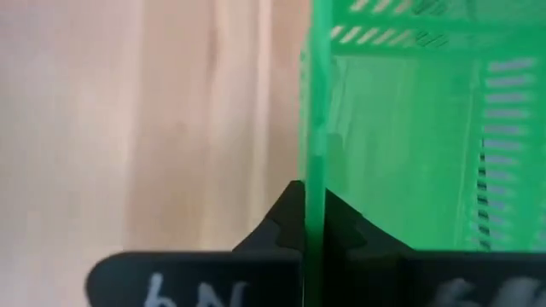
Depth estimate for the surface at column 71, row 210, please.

approx. 17.3 centimeters

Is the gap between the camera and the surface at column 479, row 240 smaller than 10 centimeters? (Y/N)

N

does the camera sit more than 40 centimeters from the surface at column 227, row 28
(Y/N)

N

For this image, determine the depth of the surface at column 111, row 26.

approx. 19.2 centimeters

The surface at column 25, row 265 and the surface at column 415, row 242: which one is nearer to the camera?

the surface at column 25, row 265

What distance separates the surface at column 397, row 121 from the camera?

approx. 20.4 centimeters

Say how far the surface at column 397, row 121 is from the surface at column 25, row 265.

approx. 25.9 centimeters

